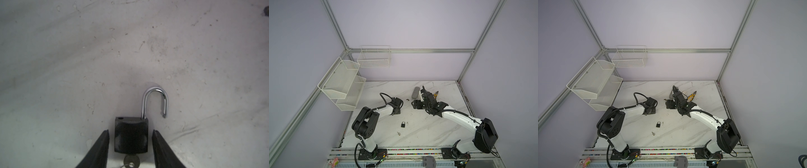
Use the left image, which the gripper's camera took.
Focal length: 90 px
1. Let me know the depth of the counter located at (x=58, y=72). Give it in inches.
Roughly 4.1 in
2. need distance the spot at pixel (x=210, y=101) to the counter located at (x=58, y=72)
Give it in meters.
Roughly 0.162 m
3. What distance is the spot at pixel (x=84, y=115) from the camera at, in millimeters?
Roughly 102 mm
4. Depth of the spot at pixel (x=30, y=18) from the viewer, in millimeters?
Roughly 106 mm
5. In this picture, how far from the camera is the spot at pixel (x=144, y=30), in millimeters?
Roughly 99 mm
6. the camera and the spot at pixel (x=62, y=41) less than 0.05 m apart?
No
